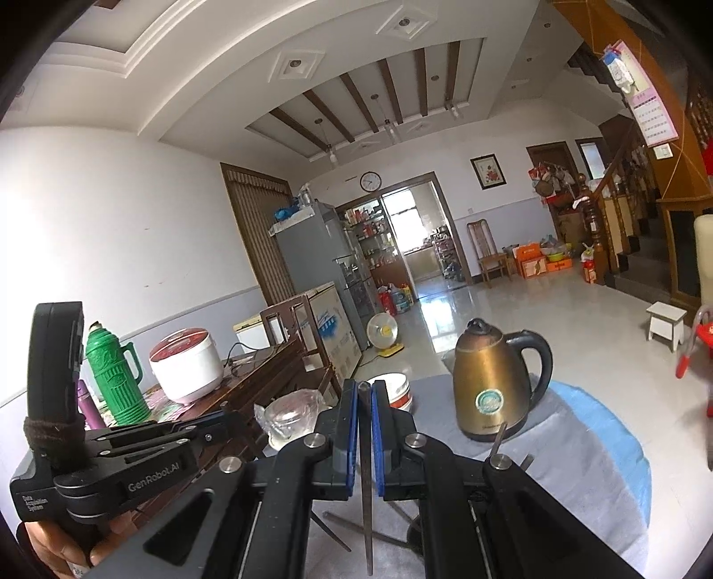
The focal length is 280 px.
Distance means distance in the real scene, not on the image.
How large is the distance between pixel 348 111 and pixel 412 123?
1226 millimetres

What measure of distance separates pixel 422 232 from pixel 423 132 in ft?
5.904

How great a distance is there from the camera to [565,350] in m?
1.539

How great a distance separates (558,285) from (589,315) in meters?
1.089

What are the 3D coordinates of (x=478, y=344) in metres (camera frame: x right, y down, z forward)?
(0.208, 0.053, 0.452)

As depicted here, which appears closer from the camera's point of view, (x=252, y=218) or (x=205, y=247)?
(x=205, y=247)

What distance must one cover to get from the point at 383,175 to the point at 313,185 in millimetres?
1254

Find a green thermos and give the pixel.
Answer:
(114,379)

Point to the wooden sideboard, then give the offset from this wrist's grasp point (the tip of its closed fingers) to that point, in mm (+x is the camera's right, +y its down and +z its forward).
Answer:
(263, 379), offset (-325, 179, 723)

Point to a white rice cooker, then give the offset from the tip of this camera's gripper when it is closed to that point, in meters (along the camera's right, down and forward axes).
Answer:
[186, 364], offset (-0.486, 0.103, 0.511)

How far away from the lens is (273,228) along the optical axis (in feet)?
10.029

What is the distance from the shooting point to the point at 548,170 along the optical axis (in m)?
3.479

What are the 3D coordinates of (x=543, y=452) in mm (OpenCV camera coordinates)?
(323, 244, 359)

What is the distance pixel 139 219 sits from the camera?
1.361m

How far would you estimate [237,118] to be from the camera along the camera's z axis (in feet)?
6.109

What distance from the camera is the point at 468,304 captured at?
3.474 meters

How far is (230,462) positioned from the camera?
64mm

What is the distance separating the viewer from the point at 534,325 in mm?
2116

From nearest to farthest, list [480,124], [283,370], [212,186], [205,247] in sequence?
[283,370] < [205,247] < [212,186] < [480,124]

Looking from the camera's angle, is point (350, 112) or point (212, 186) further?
point (350, 112)
